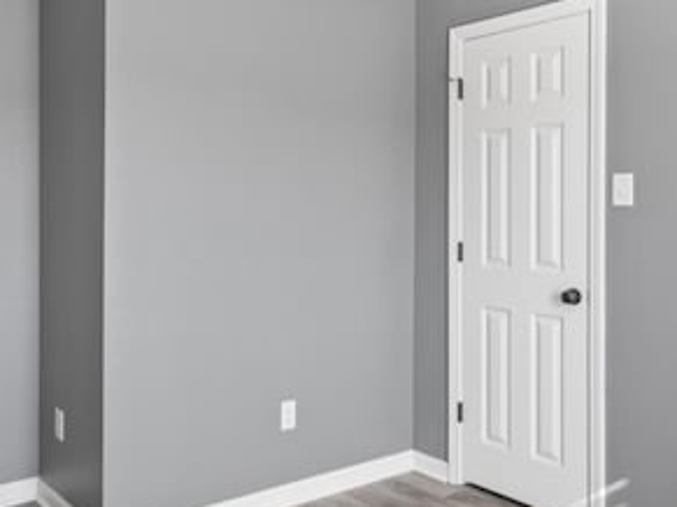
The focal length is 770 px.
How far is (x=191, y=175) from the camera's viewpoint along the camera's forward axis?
122 inches

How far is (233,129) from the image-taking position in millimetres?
3218

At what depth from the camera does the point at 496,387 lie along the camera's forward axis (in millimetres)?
3613

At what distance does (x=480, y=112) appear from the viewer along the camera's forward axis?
358cm

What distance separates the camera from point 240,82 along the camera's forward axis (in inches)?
127

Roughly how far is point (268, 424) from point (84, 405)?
81 centimetres

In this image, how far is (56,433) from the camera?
3.28 meters

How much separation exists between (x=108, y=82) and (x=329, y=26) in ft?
3.90

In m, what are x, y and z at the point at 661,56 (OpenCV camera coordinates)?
(1.20, -0.75, 2.95)

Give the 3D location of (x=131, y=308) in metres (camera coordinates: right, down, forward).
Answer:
(-0.81, 0.21, 2.95)

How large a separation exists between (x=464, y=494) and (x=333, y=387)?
76 cm

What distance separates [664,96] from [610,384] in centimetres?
113

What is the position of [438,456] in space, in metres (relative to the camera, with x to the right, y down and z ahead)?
(0.47, 0.97, 3.90)

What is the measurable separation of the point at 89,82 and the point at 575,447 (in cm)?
246

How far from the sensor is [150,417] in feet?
9.95

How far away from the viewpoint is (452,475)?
12.5 feet

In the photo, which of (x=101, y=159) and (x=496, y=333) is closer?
(x=101, y=159)

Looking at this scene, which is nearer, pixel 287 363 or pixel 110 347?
pixel 110 347

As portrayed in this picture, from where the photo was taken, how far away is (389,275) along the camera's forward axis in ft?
12.8

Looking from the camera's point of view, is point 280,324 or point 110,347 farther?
point 280,324

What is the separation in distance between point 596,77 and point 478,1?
758 mm
